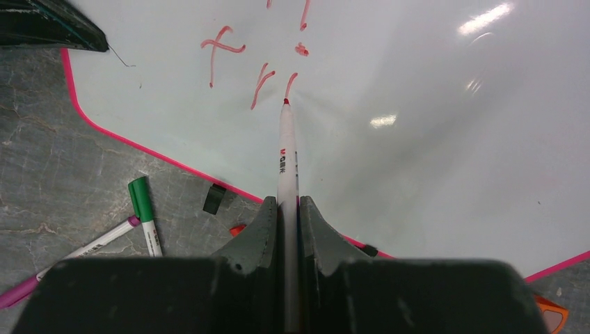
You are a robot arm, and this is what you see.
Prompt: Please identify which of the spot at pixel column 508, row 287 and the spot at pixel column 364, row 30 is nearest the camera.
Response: the spot at pixel column 508, row 287

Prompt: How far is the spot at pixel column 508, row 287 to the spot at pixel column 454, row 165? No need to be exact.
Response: 8 inches

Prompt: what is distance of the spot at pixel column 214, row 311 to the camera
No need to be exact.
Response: 1 inch

